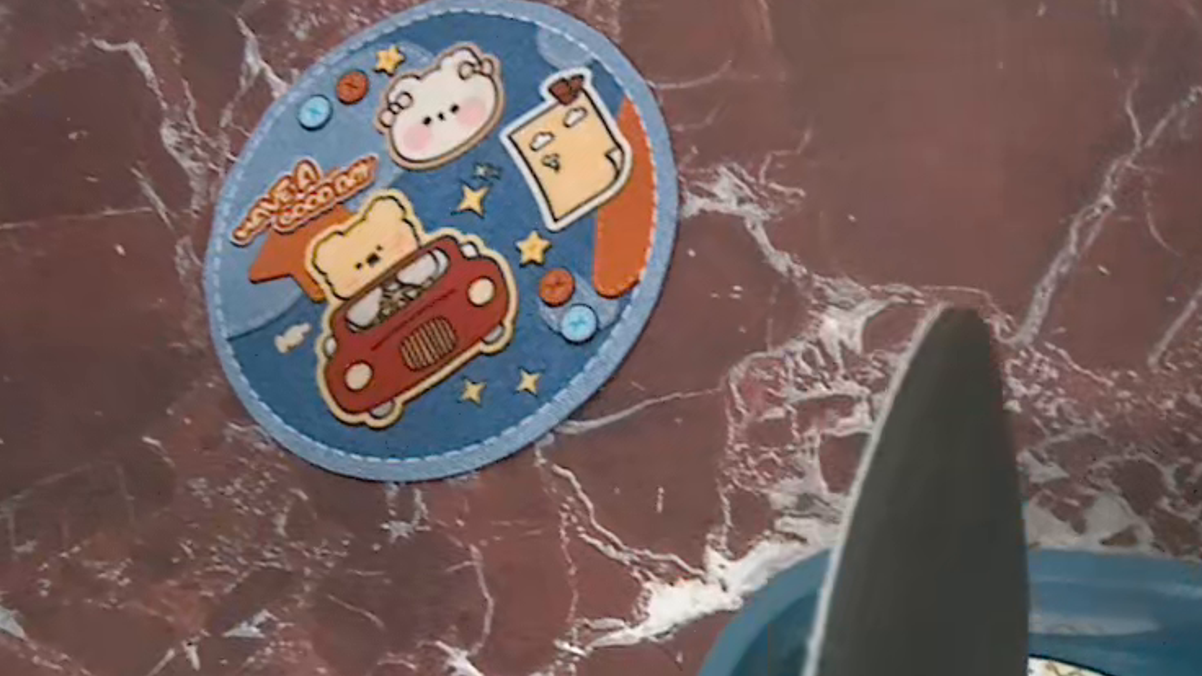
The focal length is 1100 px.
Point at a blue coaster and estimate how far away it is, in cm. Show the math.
Pixel: (438, 257)
Edge pixels: (258, 422), (622, 58)
Size in pixels = sqrt((622 - 258)^2 + (422 - 58)^2) = 515 px
Real size ≈ 18.3 cm
Depth = focal length * real size / size in pixels = 1100 * 18.3 / 515 = 39.1 cm
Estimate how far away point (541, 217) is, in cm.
40.0
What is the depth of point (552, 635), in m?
0.36
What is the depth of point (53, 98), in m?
0.46
